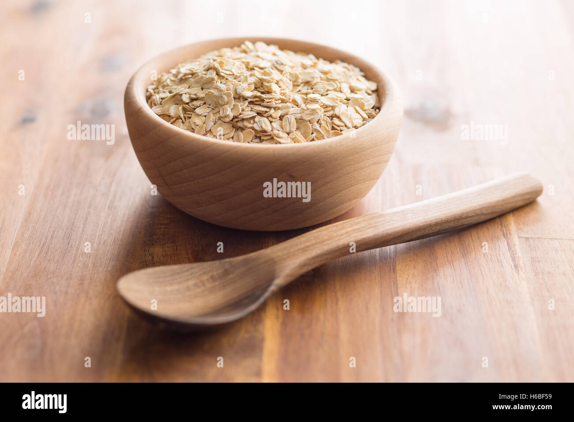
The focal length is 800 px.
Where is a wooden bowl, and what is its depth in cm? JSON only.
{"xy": [252, 166], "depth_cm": 34.0}
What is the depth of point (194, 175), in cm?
35.1
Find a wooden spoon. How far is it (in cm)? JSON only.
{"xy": [307, 254], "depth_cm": 34.6}
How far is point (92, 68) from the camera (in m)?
0.54
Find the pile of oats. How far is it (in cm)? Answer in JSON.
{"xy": [264, 96], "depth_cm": 36.8}
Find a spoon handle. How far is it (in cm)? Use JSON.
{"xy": [402, 223], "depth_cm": 36.6}
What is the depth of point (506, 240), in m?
0.39
